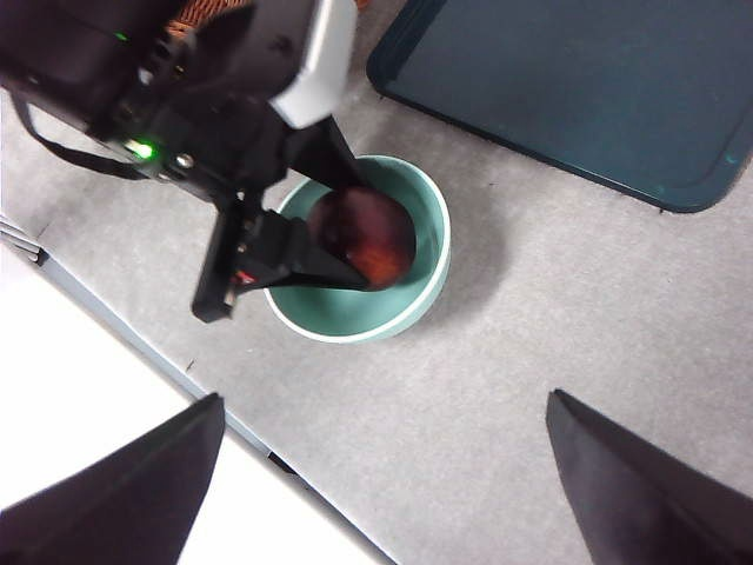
Relative to the gripper's fingertips, which is closer, the plum at (366, 234) or the bowl at (342, 312)?
plum
which way does the dark tray at (588, 84) need to move to get to the bowl at (342, 312)? left or right?
left
which way does the bowl at (342, 312) move in the image to get to the dark tray at (588, 84), up or down?
up
